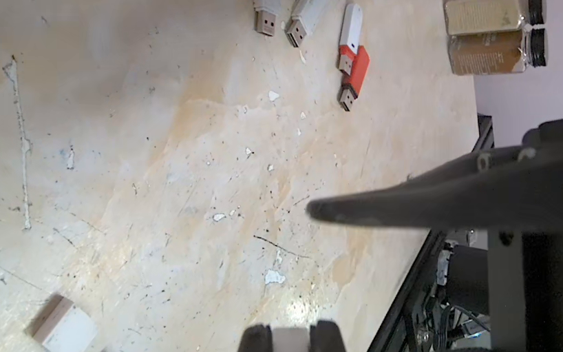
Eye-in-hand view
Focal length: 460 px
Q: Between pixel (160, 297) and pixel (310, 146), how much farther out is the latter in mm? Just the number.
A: 96
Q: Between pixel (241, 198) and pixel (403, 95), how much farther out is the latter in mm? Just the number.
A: 187
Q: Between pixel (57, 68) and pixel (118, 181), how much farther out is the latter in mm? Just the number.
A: 29
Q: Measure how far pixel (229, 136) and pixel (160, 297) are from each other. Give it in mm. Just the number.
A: 83
